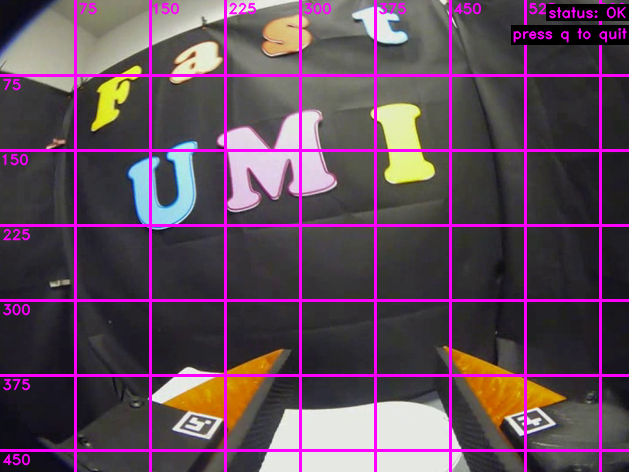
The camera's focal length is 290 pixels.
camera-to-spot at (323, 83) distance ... 848 millimetres
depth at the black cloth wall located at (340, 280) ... 856 millimetres
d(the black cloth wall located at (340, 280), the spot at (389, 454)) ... 572 millimetres
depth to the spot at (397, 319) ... 858 millimetres
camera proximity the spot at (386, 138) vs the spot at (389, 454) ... the spot at (389, 454)
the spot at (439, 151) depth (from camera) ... 830 millimetres
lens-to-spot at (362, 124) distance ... 842 millimetres
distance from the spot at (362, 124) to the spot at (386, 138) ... 88 millimetres
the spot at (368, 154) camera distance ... 842 millimetres
